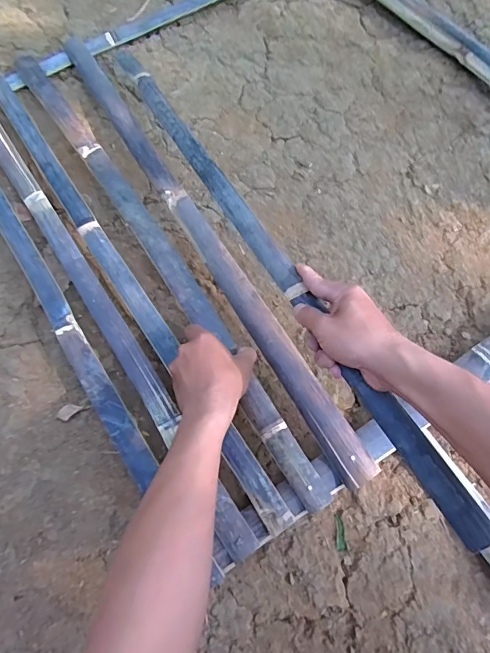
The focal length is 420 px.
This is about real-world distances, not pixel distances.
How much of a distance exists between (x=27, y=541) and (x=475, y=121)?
0.94 m

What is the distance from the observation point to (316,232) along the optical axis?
0.67m

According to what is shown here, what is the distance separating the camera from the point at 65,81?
0.79 metres

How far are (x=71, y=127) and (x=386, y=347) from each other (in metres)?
0.64

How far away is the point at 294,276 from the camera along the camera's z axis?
47.6 cm

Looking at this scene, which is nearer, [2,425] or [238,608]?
[238,608]

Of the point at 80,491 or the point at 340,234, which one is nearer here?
the point at 80,491

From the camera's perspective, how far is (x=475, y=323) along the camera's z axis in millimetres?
606

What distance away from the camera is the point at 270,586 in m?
0.48

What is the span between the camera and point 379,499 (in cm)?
50.5

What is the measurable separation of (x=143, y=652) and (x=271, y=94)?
829mm

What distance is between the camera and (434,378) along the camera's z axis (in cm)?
33.2

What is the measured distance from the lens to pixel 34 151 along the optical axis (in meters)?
0.68

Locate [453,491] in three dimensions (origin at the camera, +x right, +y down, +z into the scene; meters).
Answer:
(0.179, 0.141, 0.361)

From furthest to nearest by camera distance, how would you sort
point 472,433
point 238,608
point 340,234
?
point 340,234
point 238,608
point 472,433

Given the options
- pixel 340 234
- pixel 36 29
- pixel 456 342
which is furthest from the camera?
pixel 36 29

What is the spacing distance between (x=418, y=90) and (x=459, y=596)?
80.1 cm

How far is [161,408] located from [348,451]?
0.23 metres

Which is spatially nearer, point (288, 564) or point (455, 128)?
point (288, 564)

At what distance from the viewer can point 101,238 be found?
61.6 centimetres

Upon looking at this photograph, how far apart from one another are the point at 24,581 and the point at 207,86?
2.725 feet

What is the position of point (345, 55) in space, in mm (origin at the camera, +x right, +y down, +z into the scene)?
(197, -530, 823)

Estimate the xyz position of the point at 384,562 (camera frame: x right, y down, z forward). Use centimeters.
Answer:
(16.0, 27.1, 48.1)
